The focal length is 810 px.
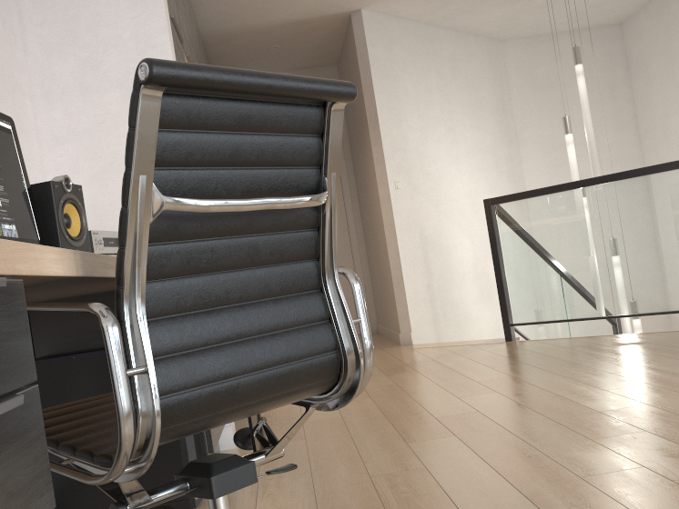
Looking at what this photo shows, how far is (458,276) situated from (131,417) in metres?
6.02

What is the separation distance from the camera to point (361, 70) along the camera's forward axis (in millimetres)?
6500

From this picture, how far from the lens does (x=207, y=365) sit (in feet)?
4.20

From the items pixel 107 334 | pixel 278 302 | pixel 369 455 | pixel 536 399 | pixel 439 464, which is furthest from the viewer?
pixel 536 399

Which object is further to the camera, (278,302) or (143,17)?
(143,17)

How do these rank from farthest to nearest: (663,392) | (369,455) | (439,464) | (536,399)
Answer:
(536,399) > (663,392) > (369,455) > (439,464)

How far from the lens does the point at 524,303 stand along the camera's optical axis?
5.55m

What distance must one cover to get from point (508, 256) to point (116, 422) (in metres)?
4.49

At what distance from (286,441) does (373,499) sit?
81 centimetres

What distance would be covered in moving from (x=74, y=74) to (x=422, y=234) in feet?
12.6

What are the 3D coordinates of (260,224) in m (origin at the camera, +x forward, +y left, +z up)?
(1.39, 0.14, 0.05)

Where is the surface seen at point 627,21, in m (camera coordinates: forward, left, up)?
(8.12, -2.84, 2.31)

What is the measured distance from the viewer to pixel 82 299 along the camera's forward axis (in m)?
2.68

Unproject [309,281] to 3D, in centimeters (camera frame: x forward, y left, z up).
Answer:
(150, 6, -5)

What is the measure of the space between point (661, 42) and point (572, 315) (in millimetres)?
3521

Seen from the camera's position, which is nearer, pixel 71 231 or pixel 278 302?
pixel 278 302

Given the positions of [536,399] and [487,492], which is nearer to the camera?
[487,492]

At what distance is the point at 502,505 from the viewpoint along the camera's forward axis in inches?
81.6

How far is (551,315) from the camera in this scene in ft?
17.8

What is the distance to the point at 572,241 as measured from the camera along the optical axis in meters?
5.30

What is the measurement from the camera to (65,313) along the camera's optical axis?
267 cm

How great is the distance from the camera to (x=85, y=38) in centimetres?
333

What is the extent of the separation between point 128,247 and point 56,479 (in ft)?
5.07
